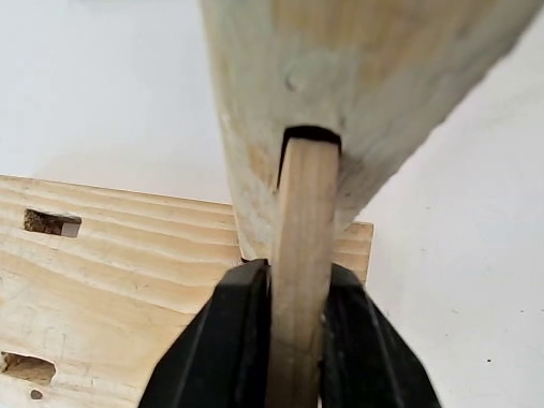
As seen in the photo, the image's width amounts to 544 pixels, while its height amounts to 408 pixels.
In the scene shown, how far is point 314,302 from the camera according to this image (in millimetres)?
66

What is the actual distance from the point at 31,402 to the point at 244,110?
17.6 cm

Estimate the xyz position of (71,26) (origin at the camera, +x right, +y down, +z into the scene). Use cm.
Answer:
(-12.4, -10.9, 22.0)

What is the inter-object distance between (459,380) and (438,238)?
0.076 m

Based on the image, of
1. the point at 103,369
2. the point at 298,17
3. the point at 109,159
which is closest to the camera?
the point at 298,17

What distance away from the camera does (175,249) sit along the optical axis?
153mm

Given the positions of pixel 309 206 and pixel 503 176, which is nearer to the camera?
pixel 309 206

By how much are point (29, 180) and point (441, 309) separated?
0.727 feet

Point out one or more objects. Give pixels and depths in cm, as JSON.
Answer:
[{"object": "thin crossbar", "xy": [295, 279], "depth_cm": 6.7}]

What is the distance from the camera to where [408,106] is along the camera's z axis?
60 mm

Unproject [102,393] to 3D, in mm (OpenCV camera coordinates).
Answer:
(-77, 86, 143)

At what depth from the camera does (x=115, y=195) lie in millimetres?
160

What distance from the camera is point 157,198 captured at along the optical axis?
159 millimetres

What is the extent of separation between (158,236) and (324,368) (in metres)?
0.115

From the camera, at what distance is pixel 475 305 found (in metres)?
0.166

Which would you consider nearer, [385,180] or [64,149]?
[385,180]

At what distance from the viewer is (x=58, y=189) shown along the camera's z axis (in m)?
0.164

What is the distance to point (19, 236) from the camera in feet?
0.532
